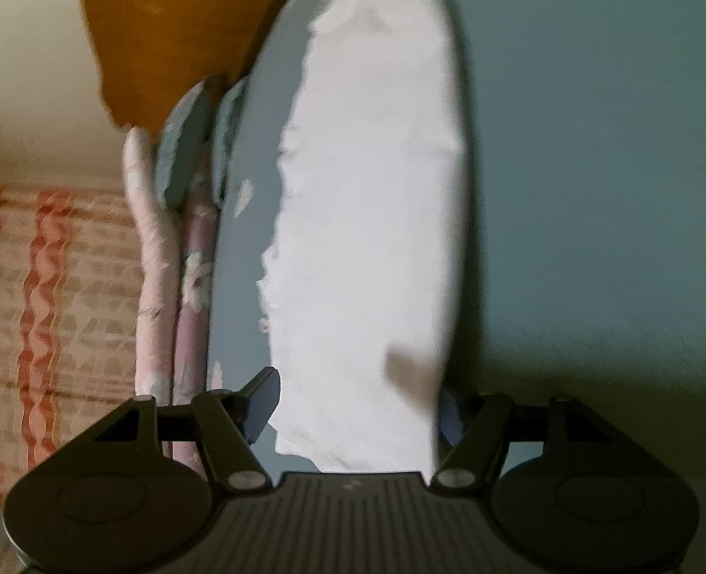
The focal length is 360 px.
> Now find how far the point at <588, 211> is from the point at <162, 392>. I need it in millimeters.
roughly 998 mm
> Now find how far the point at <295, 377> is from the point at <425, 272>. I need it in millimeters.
roughly 173 mm
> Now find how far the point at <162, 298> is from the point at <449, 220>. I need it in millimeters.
roughly 895 mm
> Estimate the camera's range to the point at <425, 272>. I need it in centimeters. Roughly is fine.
I'd estimate 17 cm.
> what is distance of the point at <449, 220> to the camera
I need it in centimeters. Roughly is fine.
15 cm, roughly.
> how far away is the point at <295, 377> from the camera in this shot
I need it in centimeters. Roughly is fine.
Maybe 29 cm.
